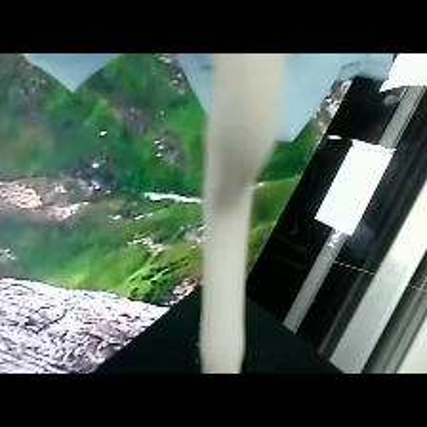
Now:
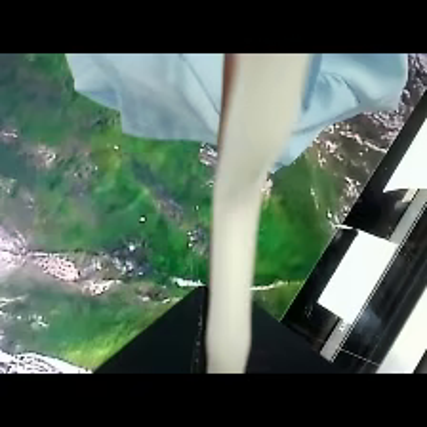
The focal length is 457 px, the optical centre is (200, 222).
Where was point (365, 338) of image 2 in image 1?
[355, 259]
